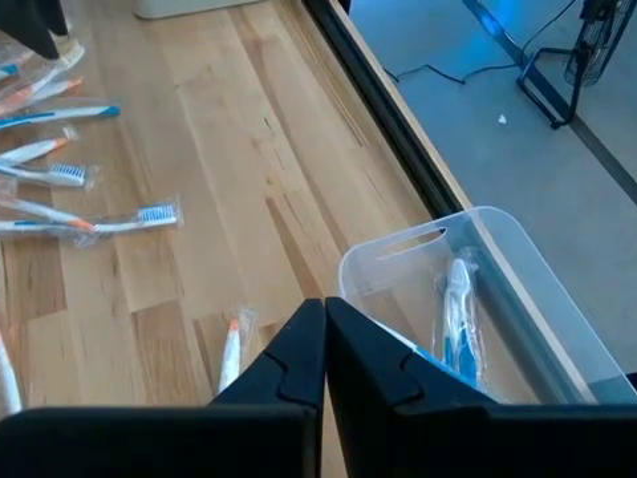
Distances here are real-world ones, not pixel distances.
- direct distance point (366, 77)–point (402, 28): 166.9 cm
- camera depth of point (512, 63): 189.3 cm
- camera range to point (29, 377): 29.0 cm
- point (130, 43)/point (232, 166) closer to camera: Point (232, 166)
- 3D dist point (130, 43) to point (29, 377): 36.1 cm
